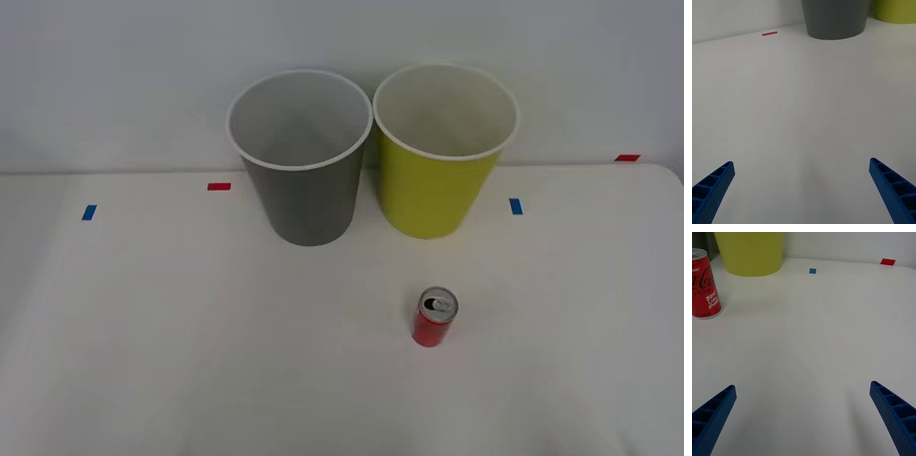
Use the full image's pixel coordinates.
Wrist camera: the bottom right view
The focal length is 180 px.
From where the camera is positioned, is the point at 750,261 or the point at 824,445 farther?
the point at 750,261

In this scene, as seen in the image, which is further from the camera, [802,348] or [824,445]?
[802,348]

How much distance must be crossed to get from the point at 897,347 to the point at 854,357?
8.2 centimetres

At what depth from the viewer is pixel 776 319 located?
0.33m

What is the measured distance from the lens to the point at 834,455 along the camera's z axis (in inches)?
6.97

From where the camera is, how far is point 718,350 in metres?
0.27

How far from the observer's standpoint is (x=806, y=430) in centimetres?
19.2

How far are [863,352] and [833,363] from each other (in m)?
0.06

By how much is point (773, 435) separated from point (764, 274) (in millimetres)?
401

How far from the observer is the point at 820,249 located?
1.889 feet

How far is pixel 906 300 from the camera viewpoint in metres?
0.43

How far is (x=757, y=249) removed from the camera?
41.8cm

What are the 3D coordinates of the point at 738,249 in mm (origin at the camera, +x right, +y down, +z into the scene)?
(-153, -220, 410)

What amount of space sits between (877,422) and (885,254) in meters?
0.57

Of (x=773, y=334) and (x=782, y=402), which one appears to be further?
(x=773, y=334)

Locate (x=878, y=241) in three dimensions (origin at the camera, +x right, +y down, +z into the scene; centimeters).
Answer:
(23.4, -32.2, 56.1)

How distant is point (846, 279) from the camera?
49.3cm
